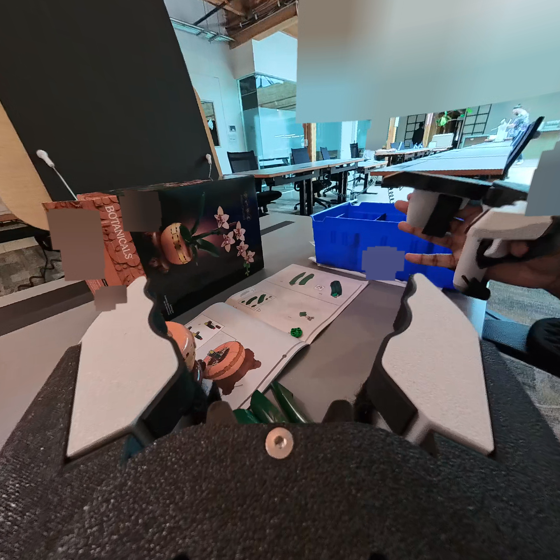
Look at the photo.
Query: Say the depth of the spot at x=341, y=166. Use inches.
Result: 145.8 in.
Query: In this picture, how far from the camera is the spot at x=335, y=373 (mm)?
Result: 261 mm.
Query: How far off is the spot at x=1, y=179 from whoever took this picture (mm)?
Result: 295 mm.
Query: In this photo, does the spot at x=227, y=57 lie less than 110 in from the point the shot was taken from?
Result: No.
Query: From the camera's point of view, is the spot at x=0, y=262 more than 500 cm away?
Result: No.
